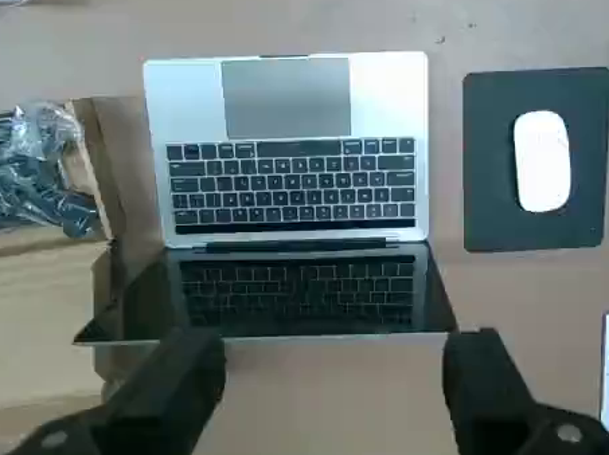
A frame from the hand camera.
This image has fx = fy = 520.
From the camera's view, which side of the laptop should you push, left or right, to slide it toward the white mouse?
left
If you faced the camera, which of your ears, right or left, would be farther from the white mouse?
right
